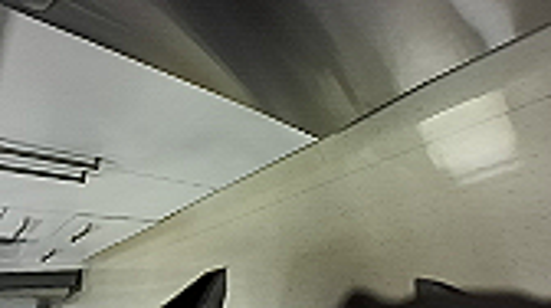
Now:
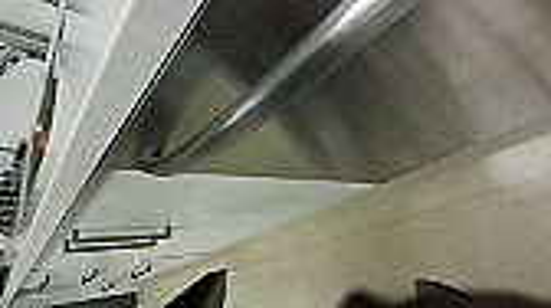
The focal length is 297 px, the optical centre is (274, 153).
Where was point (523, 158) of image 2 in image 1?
[452, 113]
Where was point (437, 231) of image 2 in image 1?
[371, 186]
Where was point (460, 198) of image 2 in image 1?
[395, 154]
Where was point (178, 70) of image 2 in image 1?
out of view
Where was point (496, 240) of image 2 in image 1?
[423, 193]
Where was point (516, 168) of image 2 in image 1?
[446, 123]
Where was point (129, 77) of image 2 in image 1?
out of view
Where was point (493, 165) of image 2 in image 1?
[426, 121]
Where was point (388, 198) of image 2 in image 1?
[331, 158]
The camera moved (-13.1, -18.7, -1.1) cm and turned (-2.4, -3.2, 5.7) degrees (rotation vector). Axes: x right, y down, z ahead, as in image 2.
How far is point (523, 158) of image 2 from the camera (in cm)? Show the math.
In image 1: (452, 113)
Lens distortion: small
With the camera's turn undone = (452, 113) rotated by (2.4, 3.2, -5.7) degrees = (471, 79)
Parallax in y = 79 - 158 = -79 px
Pixels from centre = 79 - 153 = -74 px
Depth = (focal length * move down - pixels from centre * move ahead) / parallax = (297 * (-18.7) - (-74) * (-1.1)) / (-79) = (-5553.9 - 81.4) / (-79) = -5635.3 / (-79) = 71.3 cm
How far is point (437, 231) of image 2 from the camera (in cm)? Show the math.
In image 1: (371, 186)
Lens distortion: small
With the camera's turn undone = (371, 186) rotated by (2.4, 3.2, -5.7) degrees = (392, 163)
Parallax in y = 163 - 231 = -68 px
Pixels from centre = 163 - 153 = 10 px
Depth = (focal length * move down - pixels from centre * move ahead) / parallax = (297 * (-18.7) - 10 * (-1.1)) / (-68) = (-5553.9 - (-11)) / (-68) = -5542.9 / (-68) = 81.5 cm
